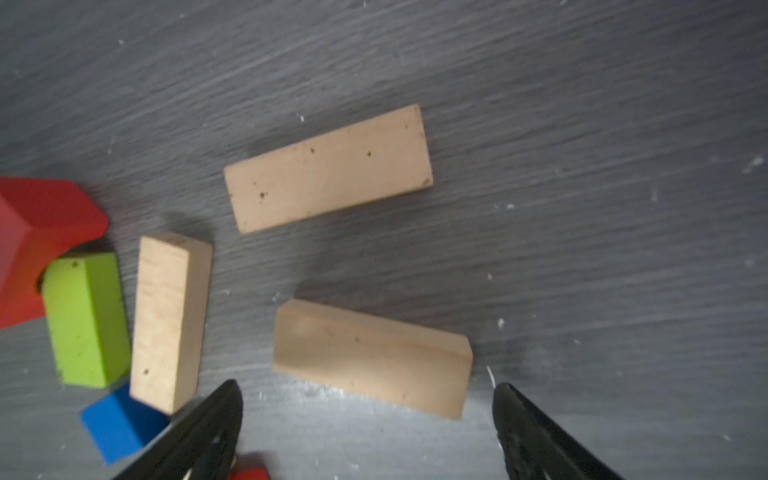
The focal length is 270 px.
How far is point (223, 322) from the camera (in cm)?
12.7
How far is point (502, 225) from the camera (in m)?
0.095
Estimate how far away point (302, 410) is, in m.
0.125
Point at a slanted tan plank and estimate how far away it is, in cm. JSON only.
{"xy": [174, 257], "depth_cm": 11.0}
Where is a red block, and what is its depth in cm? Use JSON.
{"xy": [52, 217], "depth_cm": 11.5}
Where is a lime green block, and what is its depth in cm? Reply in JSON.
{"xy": [81, 289], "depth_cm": 12.3}
